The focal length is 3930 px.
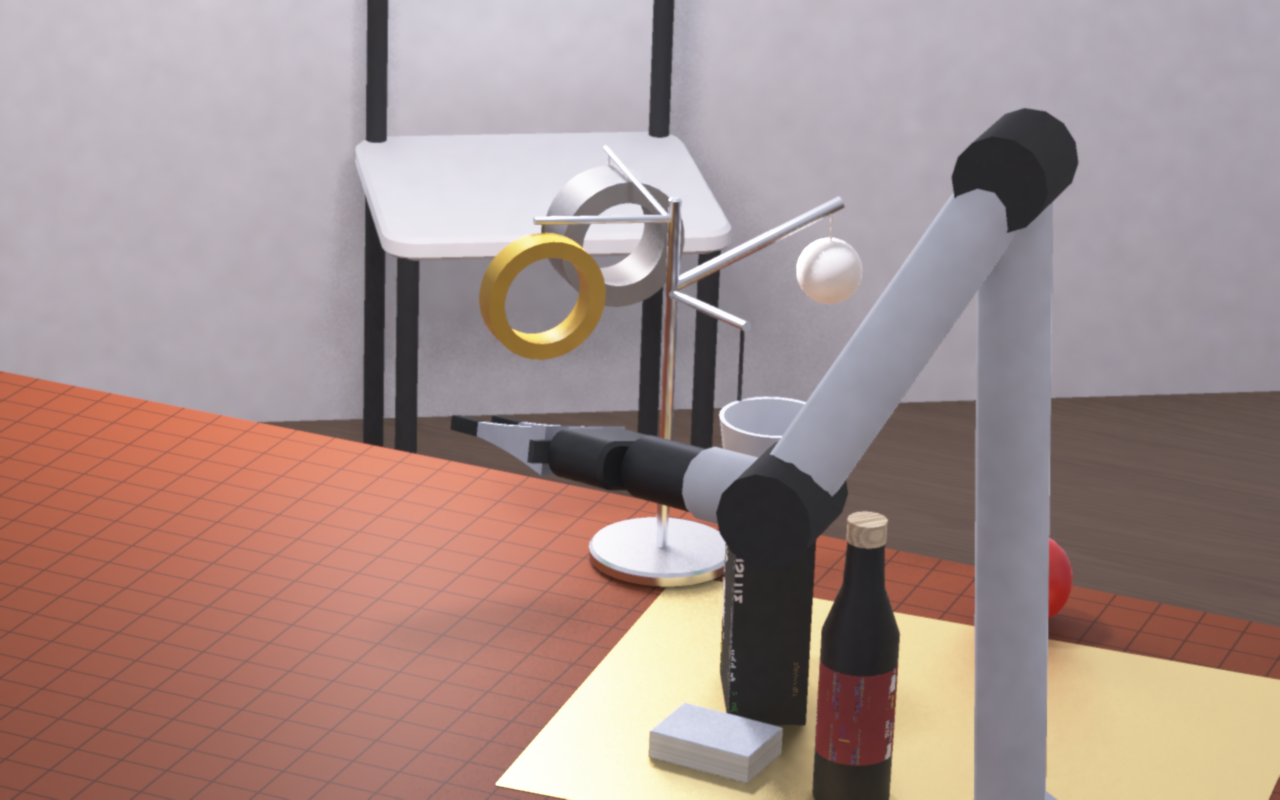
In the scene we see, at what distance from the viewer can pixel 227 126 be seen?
17.480 feet

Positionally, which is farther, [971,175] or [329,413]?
[329,413]

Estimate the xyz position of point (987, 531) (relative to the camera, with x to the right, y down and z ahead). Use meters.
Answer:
(0.229, 0.087, 2.590)

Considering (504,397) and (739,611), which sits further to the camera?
(504,397)

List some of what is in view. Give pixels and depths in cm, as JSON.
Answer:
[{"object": "box", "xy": [715, 742], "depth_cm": 306.0}]

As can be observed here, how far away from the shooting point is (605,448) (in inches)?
101.56

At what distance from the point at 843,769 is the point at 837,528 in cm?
222.2

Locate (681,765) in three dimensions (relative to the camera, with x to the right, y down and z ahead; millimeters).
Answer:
(32, 285, 3071)

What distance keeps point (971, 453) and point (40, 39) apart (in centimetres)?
139.7

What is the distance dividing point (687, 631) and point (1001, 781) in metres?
0.69

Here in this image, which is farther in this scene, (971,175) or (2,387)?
(2,387)

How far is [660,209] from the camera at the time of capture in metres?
3.35

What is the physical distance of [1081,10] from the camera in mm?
5473

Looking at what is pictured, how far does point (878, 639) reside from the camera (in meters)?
2.96

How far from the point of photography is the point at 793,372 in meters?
5.60

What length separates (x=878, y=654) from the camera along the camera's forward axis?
2.96 metres

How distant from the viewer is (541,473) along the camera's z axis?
2.63 m

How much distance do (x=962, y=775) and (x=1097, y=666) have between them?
0.24 meters
